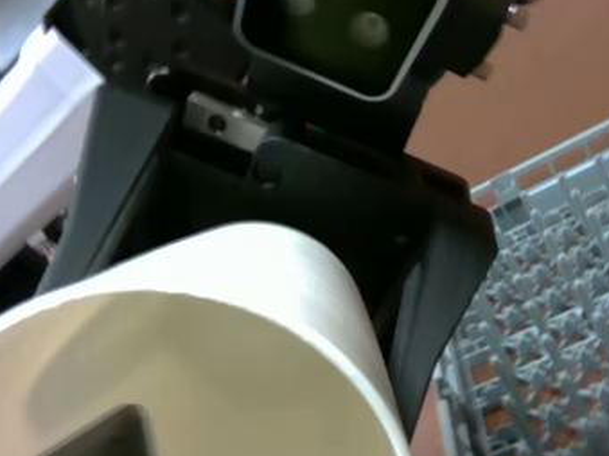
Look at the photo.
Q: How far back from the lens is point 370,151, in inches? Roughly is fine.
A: Maybe 6 in.
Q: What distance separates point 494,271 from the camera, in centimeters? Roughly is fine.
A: I'd estimate 74 cm.
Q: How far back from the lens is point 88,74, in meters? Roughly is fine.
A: Somewhere near 0.24 m.
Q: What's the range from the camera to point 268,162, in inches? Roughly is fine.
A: 6 in, roughly.
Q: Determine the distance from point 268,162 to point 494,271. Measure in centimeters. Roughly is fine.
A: About 64 cm.
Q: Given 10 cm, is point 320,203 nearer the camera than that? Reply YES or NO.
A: NO.
